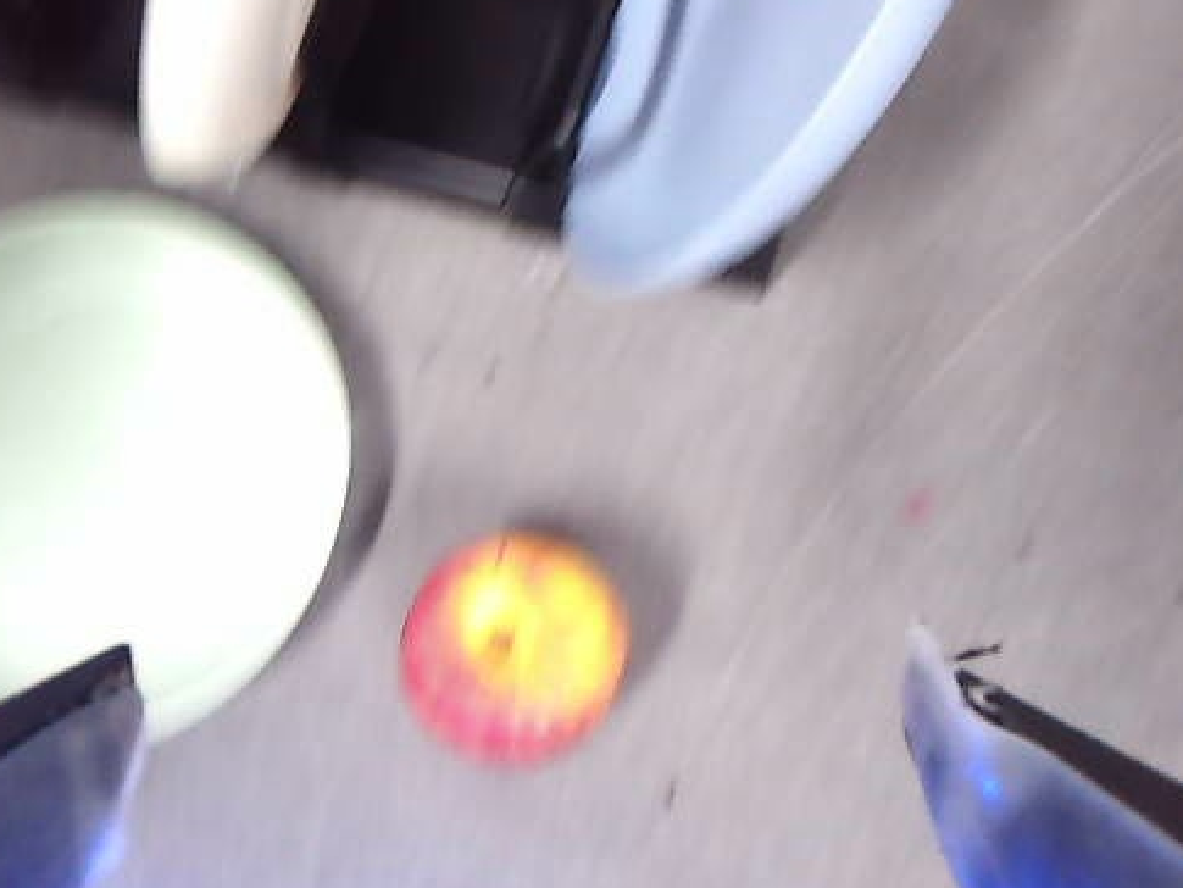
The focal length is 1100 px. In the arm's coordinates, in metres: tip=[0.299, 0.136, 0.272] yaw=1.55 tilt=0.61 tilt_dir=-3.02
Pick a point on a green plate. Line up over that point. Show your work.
Green plate: pixel (84, 450)
Spot straight below the gripper: (592, 708)
Offset right in the picture ≈ -0.194 m
Offset up in the picture ≈ 0.095 m
Picture right, in the arm's axes = (cos(yaw), sin(yaw)) = (cos(1.55), sin(1.55)) = (0.021, 1.000)
Picture up, in the arm's axes = (-sin(yaw), cos(yaw)) = (-1.000, 0.021)
Move = offset right × picture right + offset up × picture up = -0.194 × (0.021, 1.000) + 0.095 × (-1.000, 0.021) = (-0.099, -0.192) m
Target = tip + move = (0.299, 0.136) + (-0.099, -0.192) = (0.200, -0.056) m
Length of the move = √((-0.099)² + (-0.192)²) = 0.216 m
Lined up before the move (within 0.02 m)? 0.216 ≥ 0.02, so no
